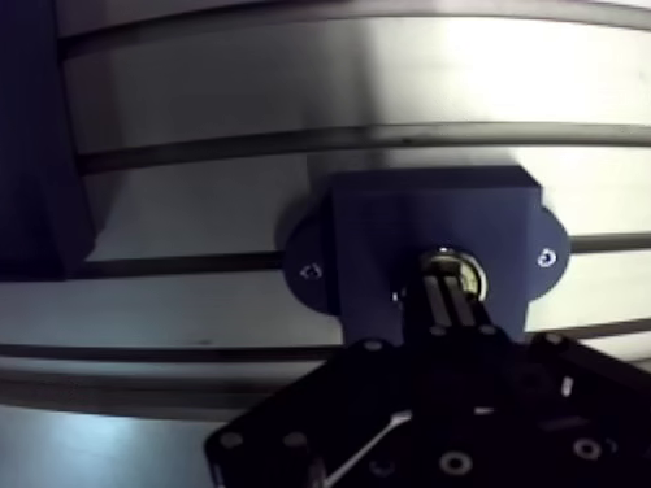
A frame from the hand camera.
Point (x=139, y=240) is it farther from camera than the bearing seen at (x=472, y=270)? yes
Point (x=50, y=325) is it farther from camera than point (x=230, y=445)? yes
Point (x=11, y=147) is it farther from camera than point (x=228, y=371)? no
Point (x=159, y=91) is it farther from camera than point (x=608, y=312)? no
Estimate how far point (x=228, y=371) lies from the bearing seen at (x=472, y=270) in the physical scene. 132 mm
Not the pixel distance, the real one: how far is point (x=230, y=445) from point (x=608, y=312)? 198 mm
